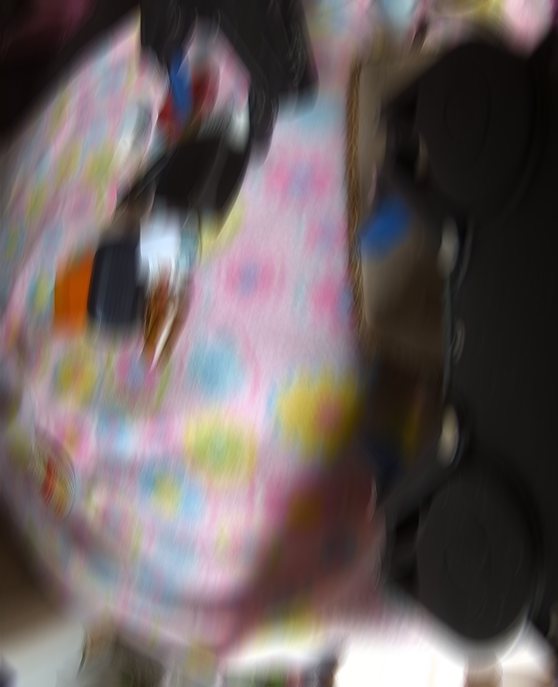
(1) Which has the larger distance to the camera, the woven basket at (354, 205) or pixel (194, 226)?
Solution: Pixel (194, 226).
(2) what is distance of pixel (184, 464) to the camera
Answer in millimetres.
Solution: 217 mm.
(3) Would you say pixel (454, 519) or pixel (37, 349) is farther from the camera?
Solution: Pixel (37, 349).
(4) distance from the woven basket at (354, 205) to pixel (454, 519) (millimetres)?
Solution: 169 mm.
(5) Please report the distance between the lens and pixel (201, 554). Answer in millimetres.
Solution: 212 mm.
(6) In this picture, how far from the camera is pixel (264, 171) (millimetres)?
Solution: 195 mm.
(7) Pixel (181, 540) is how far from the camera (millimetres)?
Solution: 220 mm.
